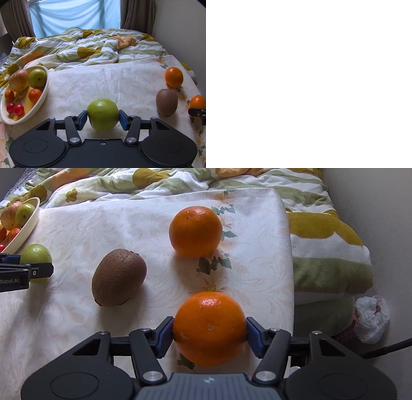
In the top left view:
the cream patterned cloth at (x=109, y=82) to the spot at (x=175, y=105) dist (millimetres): 161
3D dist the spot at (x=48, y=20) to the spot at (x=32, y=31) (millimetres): 290
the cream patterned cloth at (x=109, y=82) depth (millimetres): 231
